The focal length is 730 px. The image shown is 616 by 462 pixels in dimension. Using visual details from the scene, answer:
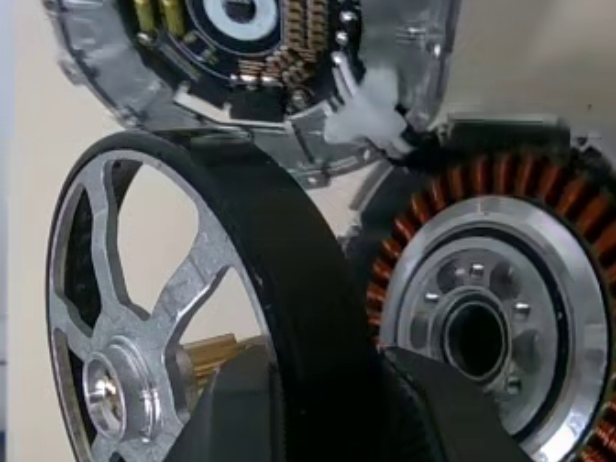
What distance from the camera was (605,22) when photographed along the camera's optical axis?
0.17m

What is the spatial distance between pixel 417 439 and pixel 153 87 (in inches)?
5.02

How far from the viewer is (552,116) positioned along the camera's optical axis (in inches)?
6.93

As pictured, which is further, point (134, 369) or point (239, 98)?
point (239, 98)

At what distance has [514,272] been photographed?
150mm

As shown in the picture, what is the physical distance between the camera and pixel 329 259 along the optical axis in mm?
98

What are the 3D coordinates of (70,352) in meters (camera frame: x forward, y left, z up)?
(0.138, 0.047, -0.024)

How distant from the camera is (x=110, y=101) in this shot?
0.18 m

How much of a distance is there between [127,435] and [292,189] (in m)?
0.05

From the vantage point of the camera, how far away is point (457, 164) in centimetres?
16.6

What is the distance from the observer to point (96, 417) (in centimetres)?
12.9

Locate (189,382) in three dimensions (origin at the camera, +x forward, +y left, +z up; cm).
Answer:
(11.7, 1.9, -2.5)

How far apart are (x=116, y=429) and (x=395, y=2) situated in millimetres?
98

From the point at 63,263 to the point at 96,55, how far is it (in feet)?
0.19

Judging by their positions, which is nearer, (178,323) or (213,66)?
(178,323)

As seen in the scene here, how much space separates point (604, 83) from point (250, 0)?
78 mm

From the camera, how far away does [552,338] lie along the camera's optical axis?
0.14m

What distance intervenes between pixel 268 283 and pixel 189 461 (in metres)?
0.03

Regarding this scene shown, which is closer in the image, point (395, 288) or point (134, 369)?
point (134, 369)

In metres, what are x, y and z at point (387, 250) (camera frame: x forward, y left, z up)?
(0.179, -0.019, -0.005)

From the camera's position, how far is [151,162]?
0.11 meters
